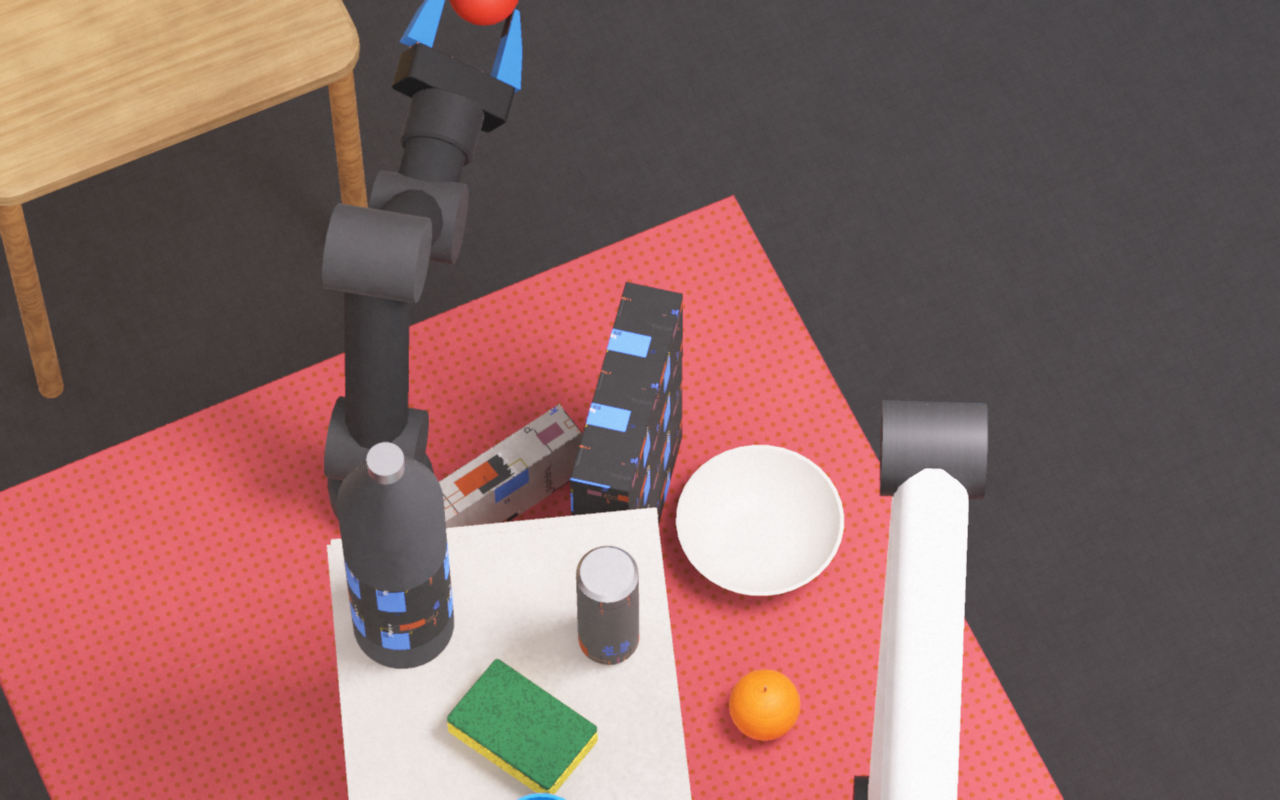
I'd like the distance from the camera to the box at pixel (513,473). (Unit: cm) 449
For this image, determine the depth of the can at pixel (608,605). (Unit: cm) 406
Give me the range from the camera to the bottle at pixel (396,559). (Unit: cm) 398
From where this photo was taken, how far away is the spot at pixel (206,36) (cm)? 514
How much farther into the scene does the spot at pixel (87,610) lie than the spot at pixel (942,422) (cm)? 77
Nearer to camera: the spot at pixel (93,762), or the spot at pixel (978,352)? spot at pixel (93,762)
